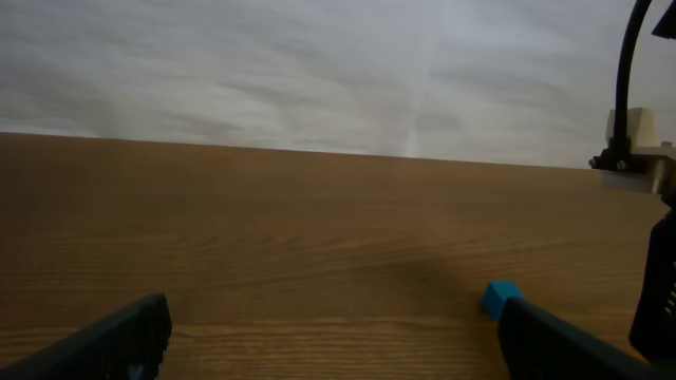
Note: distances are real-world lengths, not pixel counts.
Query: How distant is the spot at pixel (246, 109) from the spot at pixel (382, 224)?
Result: 31.6 cm
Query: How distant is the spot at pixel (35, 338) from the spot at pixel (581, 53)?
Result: 85.3 cm
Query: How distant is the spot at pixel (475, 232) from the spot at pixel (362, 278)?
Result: 20.3 cm
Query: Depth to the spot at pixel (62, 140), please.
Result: 56.4 cm
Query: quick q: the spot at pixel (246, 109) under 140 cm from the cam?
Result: Yes
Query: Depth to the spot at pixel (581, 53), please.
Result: 61.6 cm
